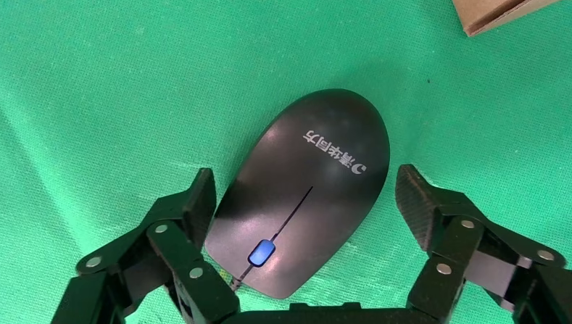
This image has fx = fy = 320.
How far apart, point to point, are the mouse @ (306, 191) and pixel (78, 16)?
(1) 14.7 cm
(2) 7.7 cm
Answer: 1
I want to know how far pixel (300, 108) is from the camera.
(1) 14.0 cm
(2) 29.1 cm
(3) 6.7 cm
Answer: 1
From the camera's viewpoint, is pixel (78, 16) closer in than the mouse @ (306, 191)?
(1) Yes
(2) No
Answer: 2
